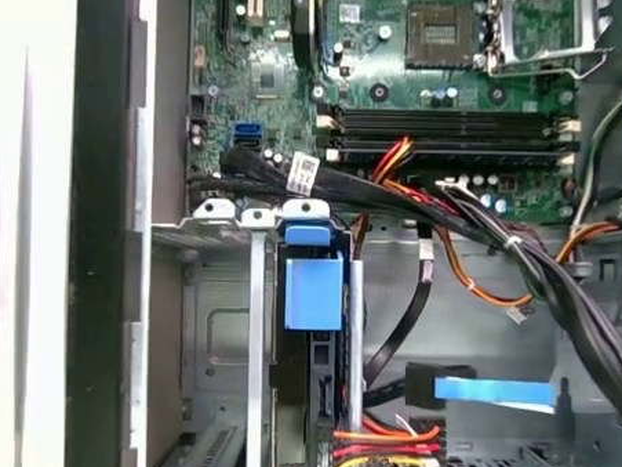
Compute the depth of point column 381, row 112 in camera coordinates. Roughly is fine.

~35 cm

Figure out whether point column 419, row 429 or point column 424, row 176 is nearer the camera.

point column 419, row 429

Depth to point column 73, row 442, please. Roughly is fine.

~18 cm

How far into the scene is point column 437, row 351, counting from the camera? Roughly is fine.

~36 cm

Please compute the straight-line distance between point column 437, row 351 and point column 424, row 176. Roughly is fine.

~11 cm

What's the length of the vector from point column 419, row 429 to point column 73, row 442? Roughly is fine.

~13 cm

